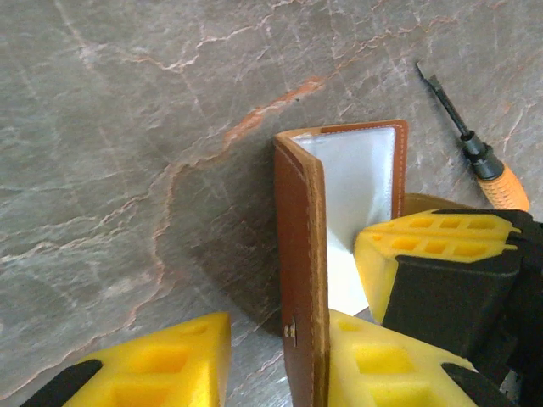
Give me the range from the camera to the brown card holder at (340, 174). (in inches)
6.1 in.

How far must you still advance to be level with the screwdriver? (in inches)
5.7 in.

gripper to the screwdriver: go left or go right?
Right.

